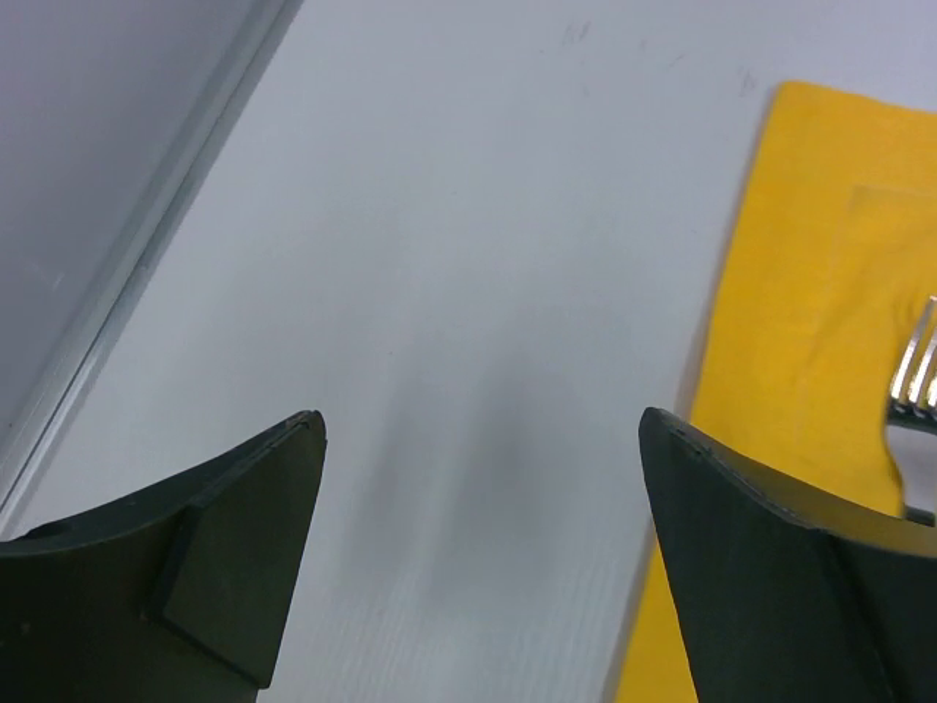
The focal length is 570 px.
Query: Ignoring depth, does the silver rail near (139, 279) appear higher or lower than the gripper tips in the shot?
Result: higher
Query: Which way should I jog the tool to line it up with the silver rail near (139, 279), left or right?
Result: left
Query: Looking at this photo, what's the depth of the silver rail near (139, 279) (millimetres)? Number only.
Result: 297
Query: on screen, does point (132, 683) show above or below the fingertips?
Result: below
